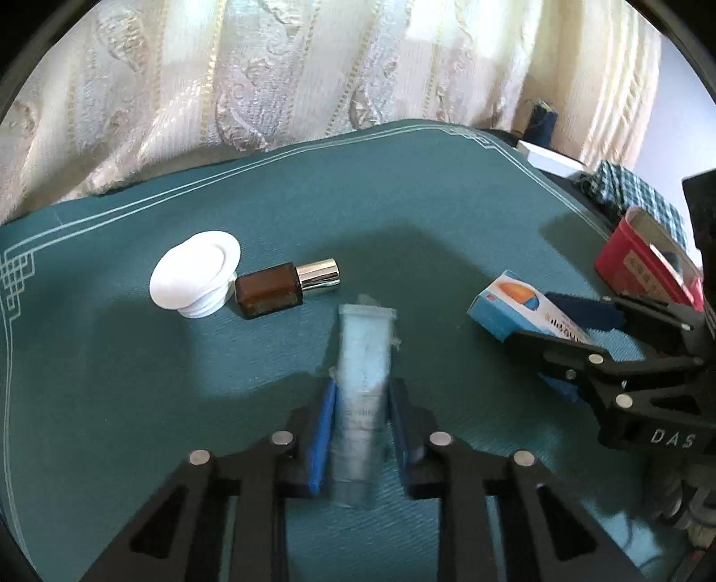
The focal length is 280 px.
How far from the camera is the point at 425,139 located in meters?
0.308

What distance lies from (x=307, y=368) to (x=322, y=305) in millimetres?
39

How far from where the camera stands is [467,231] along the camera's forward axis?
20.2 centimetres

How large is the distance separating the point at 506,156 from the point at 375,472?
0.418 meters

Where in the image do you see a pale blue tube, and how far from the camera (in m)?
(364, 358), 0.128 m

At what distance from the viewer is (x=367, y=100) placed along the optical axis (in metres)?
0.278

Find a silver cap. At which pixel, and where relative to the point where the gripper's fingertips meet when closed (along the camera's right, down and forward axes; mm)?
(319,275), offset (-22, -56, 19)

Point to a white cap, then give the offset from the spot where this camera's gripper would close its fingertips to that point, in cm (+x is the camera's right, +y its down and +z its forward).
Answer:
[197, 278], offset (-10.0, -5.7, 1.6)

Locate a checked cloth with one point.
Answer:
(636, 193)

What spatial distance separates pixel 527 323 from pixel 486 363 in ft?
0.105

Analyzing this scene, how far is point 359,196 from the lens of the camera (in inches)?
8.85

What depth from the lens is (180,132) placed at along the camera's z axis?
18.7 cm

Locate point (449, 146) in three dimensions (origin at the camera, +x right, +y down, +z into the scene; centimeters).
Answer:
(11.7, -22.2, 30.2)

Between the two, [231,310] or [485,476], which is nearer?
[485,476]

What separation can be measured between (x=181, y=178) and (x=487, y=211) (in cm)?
33.8

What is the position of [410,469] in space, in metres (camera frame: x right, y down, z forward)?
(0.014, 0.045, 0.069)

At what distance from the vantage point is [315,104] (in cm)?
25.4

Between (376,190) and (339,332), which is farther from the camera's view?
(376,190)

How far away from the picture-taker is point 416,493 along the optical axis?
0.064 meters

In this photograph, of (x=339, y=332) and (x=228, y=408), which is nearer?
(x=228, y=408)

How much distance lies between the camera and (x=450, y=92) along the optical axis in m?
0.333
